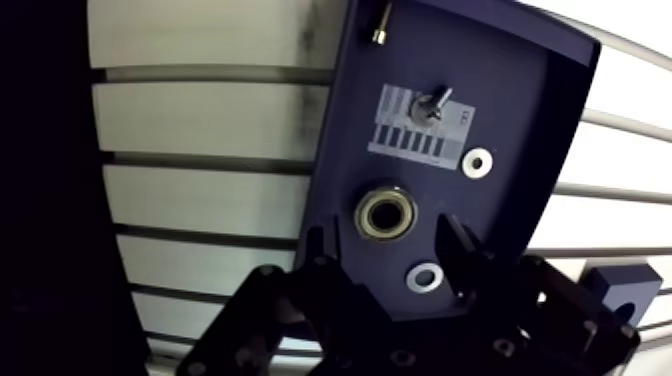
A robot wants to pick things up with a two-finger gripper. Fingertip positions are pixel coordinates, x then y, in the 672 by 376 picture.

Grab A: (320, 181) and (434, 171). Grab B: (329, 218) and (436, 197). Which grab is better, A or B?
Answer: B

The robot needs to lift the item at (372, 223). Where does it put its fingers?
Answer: [[335, 222], [432, 194]]

